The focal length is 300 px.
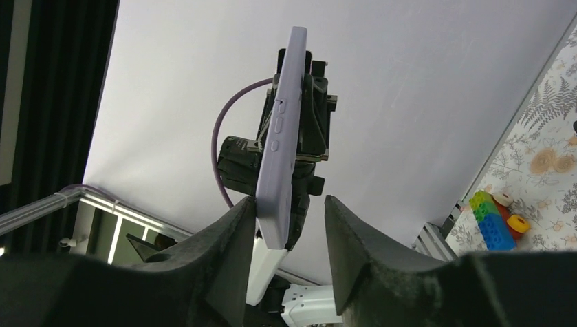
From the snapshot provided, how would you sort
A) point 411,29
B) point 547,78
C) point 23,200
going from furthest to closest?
point 23,200 > point 411,29 > point 547,78

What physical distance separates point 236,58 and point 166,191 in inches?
16.20

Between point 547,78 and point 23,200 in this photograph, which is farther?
point 23,200

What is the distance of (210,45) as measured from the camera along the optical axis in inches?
28.15

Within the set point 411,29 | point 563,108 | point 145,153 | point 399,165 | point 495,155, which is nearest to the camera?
point 563,108

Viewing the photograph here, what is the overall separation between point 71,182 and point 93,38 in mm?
1130

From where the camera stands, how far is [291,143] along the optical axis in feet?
0.555

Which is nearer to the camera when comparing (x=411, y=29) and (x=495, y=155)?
(x=495, y=155)

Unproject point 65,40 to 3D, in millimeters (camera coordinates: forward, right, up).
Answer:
(1892, -1415, 777)

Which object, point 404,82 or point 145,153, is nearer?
point 404,82

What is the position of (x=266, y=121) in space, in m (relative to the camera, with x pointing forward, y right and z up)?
(0.278, -0.020, 0.039)

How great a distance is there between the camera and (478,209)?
501 mm

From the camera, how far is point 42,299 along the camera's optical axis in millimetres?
31

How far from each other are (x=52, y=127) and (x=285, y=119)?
8.171ft

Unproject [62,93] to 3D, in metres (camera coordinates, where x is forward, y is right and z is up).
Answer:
(2.016, -1.534, 0.471)

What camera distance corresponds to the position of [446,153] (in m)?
0.707

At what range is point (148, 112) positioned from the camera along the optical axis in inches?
30.68

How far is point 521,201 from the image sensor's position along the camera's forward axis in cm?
48.0

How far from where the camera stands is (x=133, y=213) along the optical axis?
0.836 metres

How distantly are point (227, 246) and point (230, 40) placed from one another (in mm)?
704

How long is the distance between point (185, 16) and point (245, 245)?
2.420ft

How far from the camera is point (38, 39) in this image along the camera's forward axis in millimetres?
1721

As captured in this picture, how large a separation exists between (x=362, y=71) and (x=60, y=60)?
2084 millimetres
